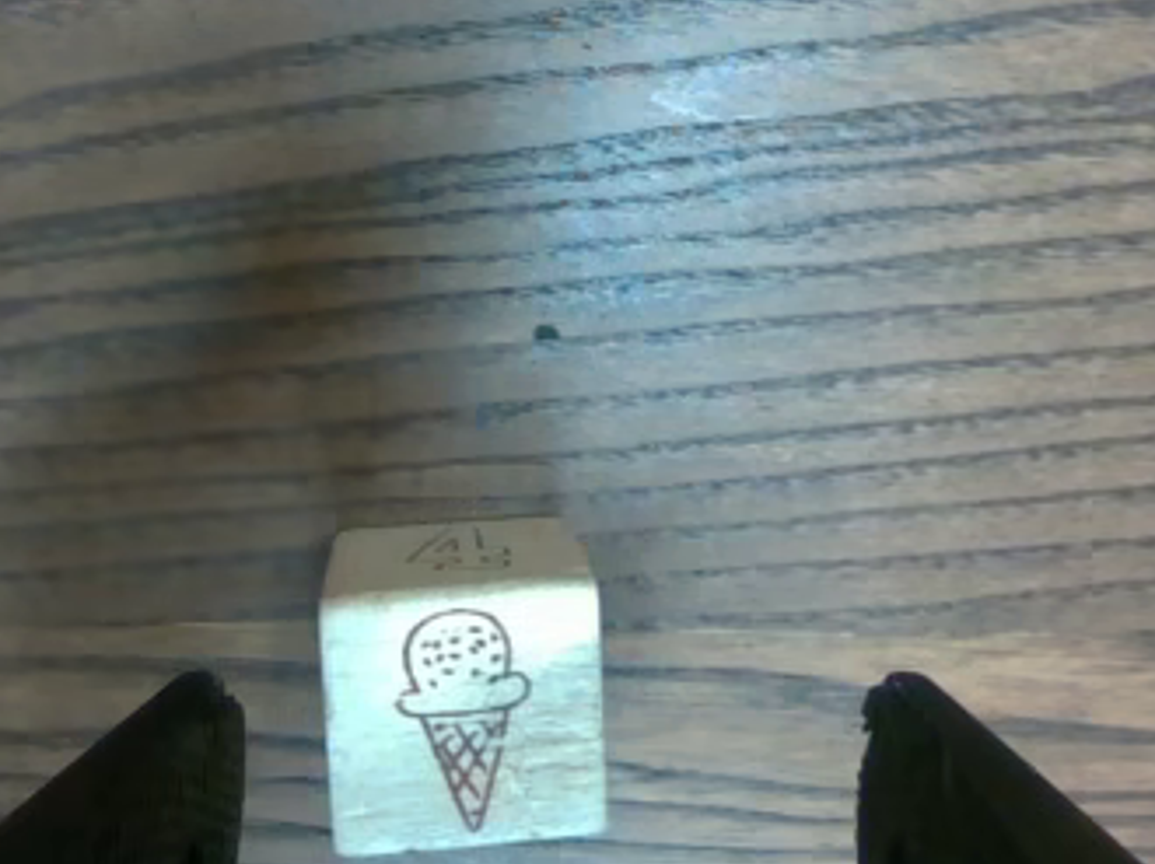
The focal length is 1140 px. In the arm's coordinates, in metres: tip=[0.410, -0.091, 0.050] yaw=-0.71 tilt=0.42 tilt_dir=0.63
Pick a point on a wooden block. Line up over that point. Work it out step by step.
Wooden block: pixel (456, 599)
Where the gripper would land: (502, 637)
Offset right in the picture ≈ -0.005 m
Offset up in the picture ≈ 0.004 m
Picture right, in the arm's axes = (cos(yaw), sin(yaw)) = (cos(-0.71), sin(-0.71)) = (0.758, -0.652)
Picture up, in the arm's axes = (-sin(yaw), cos(yaw)) = (0.652, 0.758)
Move = offset right × picture right + offset up × picture up = -0.005 × (0.758, -0.652) + 0.004 × (0.652, 0.758) = (-0.001, 0.006) m
New position = tip + move = (0.410, -0.091) + (-0.001, 0.006) = (0.409, -0.085) m
Length of the move = √((-0.001)² + 0.006²) = 0.006 m
Lined up before moving (within 0.02 m)? 0.006 < 0.02, so yes
